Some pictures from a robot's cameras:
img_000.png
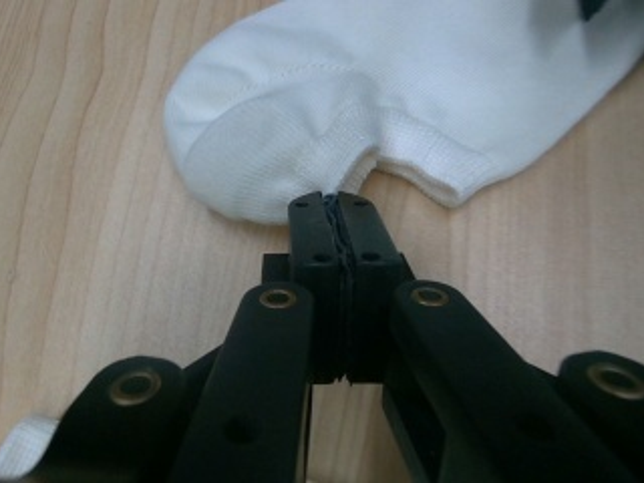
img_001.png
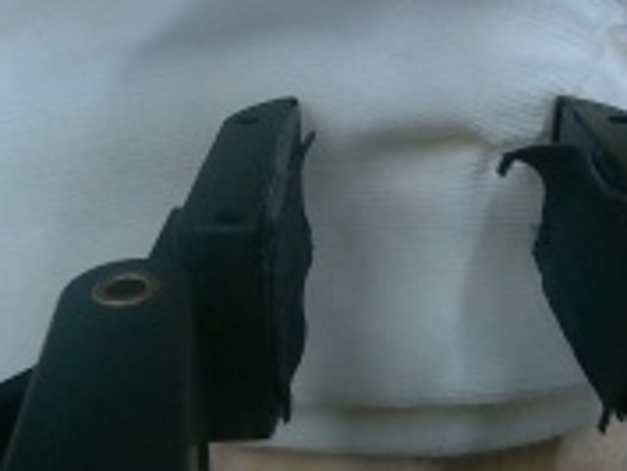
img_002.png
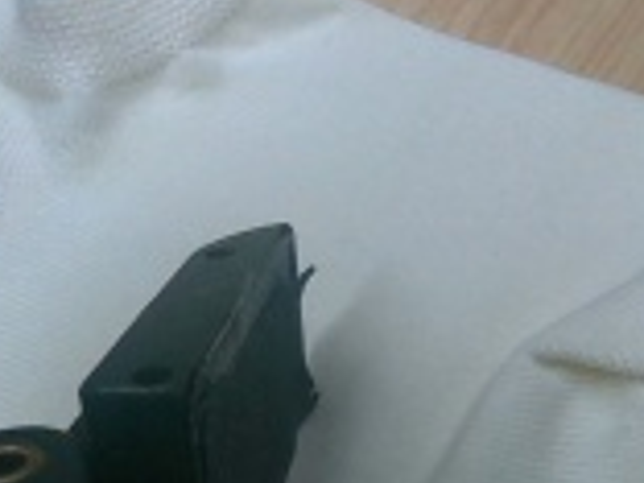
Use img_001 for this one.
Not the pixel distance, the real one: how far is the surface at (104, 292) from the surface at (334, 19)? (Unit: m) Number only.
0.056
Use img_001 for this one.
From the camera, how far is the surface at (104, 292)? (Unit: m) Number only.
0.068
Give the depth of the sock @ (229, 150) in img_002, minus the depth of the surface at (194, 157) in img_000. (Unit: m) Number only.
0.025
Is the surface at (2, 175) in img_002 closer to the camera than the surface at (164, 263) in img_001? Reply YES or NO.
NO
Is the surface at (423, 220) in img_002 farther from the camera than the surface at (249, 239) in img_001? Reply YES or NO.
YES
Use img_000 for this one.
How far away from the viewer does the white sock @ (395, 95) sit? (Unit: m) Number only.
0.106
